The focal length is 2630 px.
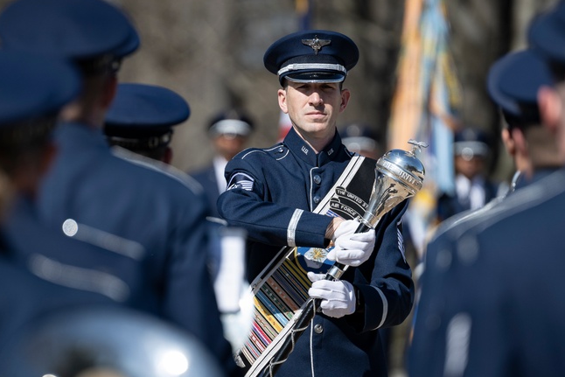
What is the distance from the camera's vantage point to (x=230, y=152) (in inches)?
779

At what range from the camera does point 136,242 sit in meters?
6.08

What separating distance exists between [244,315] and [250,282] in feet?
0.38

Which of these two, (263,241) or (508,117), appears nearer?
(508,117)

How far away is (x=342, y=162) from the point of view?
933cm

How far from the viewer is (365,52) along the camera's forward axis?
3758 cm

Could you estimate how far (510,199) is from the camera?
561 cm

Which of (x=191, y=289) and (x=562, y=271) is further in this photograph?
(x=191, y=289)

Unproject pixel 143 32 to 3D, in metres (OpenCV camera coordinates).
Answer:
(-2.24, -2.51, 42.58)

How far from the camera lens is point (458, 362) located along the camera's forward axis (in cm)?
493

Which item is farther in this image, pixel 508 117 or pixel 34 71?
pixel 508 117

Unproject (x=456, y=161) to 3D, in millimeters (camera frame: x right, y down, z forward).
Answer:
(1454, -227, 22049)

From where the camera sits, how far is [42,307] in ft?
15.3

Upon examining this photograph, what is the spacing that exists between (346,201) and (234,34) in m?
33.4

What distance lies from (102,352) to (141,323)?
0.13m

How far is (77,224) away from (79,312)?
4.87ft

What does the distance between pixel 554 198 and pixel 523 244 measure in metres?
0.20

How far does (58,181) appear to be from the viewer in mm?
6224

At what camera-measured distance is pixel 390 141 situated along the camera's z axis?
22576 mm

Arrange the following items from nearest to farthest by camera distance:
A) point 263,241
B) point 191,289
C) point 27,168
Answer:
point 27,168 → point 191,289 → point 263,241

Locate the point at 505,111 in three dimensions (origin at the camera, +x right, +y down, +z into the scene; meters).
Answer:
(0.58, -0.20, 6.88)

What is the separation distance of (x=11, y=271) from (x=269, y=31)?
1460 inches

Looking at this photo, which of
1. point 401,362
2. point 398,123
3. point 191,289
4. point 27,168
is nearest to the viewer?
point 27,168
